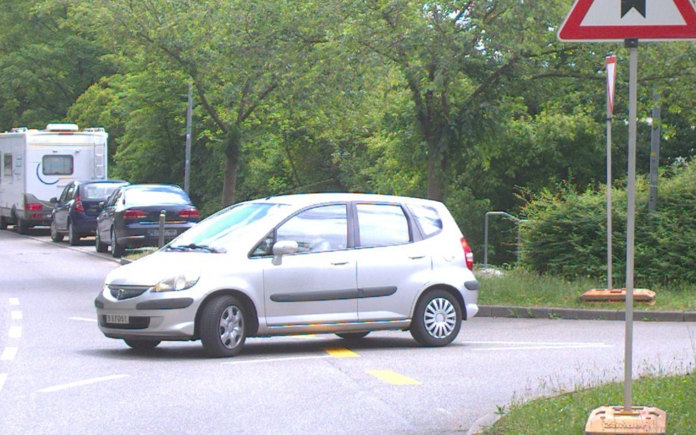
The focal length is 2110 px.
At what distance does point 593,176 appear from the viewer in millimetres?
36808

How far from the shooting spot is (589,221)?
30932mm

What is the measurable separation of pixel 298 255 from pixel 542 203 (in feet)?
57.3

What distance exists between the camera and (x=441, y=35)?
25796 mm

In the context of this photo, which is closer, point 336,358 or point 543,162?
point 336,358

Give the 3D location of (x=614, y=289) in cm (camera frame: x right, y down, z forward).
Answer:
(349, 93, 2775)

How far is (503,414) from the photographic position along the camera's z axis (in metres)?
14.5

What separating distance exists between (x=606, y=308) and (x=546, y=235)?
6.57 meters

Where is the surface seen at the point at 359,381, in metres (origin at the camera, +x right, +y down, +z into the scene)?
(0.09, 1.31, 17.08)

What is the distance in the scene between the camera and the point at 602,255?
3065 centimetres

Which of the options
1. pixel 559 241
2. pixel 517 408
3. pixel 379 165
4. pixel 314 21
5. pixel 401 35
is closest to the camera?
pixel 517 408

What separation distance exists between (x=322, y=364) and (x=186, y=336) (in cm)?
143

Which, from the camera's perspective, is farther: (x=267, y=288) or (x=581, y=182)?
(x=581, y=182)

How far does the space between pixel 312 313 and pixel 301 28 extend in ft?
28.5

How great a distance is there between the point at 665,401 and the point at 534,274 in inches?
716

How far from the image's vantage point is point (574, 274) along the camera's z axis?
3108cm

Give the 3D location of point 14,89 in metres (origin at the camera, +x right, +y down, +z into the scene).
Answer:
(-12.49, -4.76, 79.04)

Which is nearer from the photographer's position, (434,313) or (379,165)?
(434,313)

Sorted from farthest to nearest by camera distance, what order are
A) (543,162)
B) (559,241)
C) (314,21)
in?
(543,162)
(559,241)
(314,21)

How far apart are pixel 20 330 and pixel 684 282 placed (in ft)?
34.9

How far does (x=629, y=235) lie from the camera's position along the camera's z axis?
30505 mm

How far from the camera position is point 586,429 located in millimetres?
12057

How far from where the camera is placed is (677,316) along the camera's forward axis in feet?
80.3
